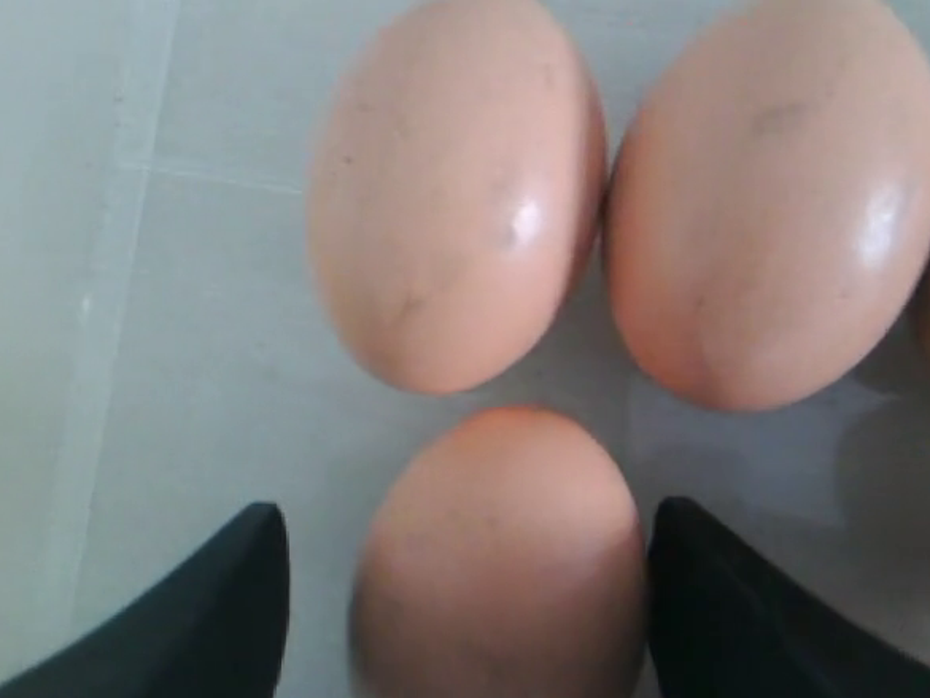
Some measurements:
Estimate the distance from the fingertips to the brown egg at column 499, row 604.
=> 2.5 cm
